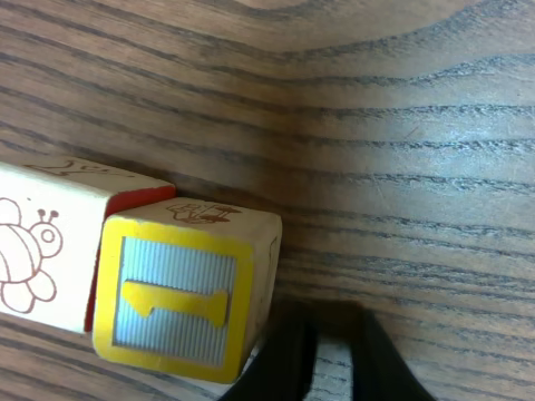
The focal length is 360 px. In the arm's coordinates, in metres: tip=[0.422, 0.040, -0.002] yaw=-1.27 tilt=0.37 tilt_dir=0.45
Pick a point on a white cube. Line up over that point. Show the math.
White cube: at (42, 199)
Where the gripper would land: (319, 322)
Offset right in the picture ≈ -0.051 m
Offset up in the picture ≈ 0.036 m
Picture right, in the arm's axes = (cos(yaw), sin(yaw)) = (cos(-1.27), sin(-1.27)) = (0.296, -0.955)
Picture up, in the arm's axes = (-sin(yaw), cos(yaw)) = (0.955, 0.296)
Move = offset right · picture right + offset up · picture up = -0.051 · (0.296, -0.955) + 0.036 · (0.955, 0.296) = (0.019, 0.059) m
Goal = tip + move = (0.422, 0.040) + (0.019, 0.059) = (0.441, 0.099) m
Length of the move = √(0.019² + 0.059²) = 0.062 m
Lined up to begin with (within 0.02 m)? 0.062 ≥ 0.02, so no
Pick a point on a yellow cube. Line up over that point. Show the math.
Yellow cube: at (191, 248)
Where the gripper would land: (319, 322)
Offset right in the picture ≈ -0.023 m
Offset up in the picture ≈ 0.026 m
Picture right, in the arm's axes = (cos(yaw), sin(yaw)) = (cos(-1.27), sin(-1.27)) = (0.296, -0.955)
Picture up, in the arm's axes = (-sin(yaw), cos(yaw)) = (0.955, 0.296)
Move = offset right · picture right + offset up · picture up = -0.023 · (0.296, -0.955) + 0.026 · (0.955, 0.296) = (0.018, 0.030) m
Goal = tip + move = (0.422, 0.040) + (0.018, 0.030) = (0.440, 0.070) m
Length of the move = √(0.018² + 0.030²) = 0.035 m
Lined up to begin with (within 0.02 m)? 0.035 ≥ 0.02, so no
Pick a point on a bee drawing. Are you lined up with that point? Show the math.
Bee drawing: at (12, 250)
Where the gripper would land: (319, 322)
Offset right in the picture ≈ -0.058 m
Offset up in the picture ≈ 0.025 m
Picture right, in the arm's axes = (cos(yaw), sin(yaw)) = (cos(-1.27), sin(-1.27)) = (0.296, -0.955)
Picture up, in the arm's axes = (-sin(yaw), cos(yaw)) = (0.955, 0.296)
Move = offset right · picture right + offset up · picture up = -0.058 · (0.296, -0.955) + 0.025 · (0.955, 0.296) = (0.007, 0.063) m
Goal = tip + move = (0.422, 0.040) + (0.007, 0.063) = (0.429, 0.103) m
Length of the move = √(0.007² + 0.063²) = 0.063 m
Lined up (within 0.02 m)? 0.063 ≥ 0.02, so no
